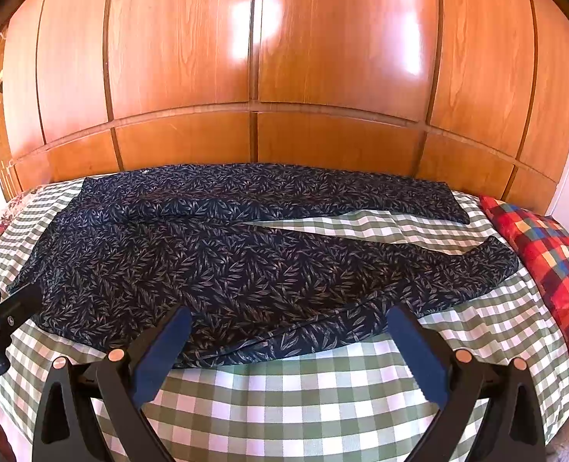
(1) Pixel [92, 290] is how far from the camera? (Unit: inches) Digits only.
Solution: 8.4
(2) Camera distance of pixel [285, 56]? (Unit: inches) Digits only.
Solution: 15.4
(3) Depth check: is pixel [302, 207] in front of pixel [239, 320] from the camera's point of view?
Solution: No
